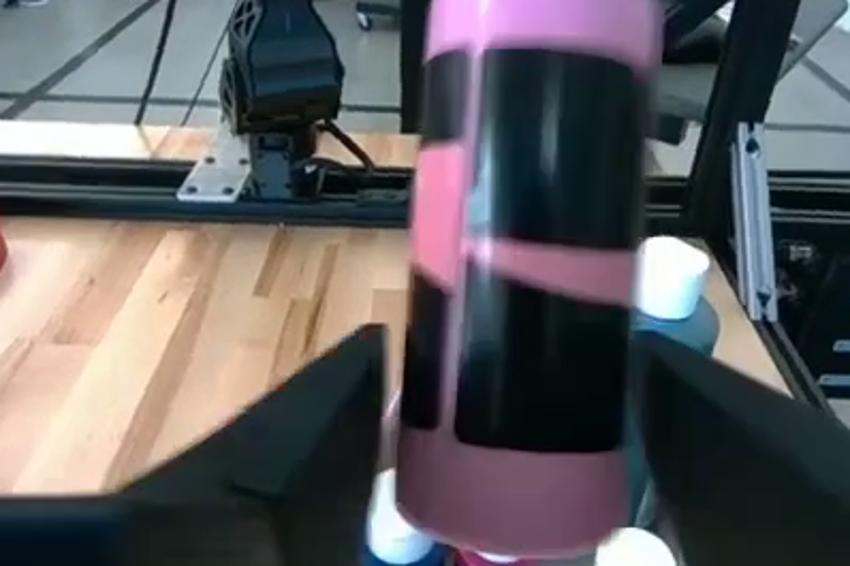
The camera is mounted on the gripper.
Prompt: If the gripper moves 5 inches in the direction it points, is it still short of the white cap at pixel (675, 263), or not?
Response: Yes.

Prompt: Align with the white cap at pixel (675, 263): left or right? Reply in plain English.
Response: Relative to my fingers, the white cap at pixel (675, 263) is on my right.

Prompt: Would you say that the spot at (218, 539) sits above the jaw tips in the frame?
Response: No.

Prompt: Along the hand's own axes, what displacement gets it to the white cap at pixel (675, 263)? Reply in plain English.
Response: Measured from the fingertips in the tool frame, the white cap at pixel (675, 263) lies 3.1 inches to the right, 1.9 inches down and 6.0 inches forward.

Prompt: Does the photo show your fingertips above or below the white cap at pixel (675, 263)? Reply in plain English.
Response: The fingertips appear below the white cap at pixel (675, 263) in the photo.

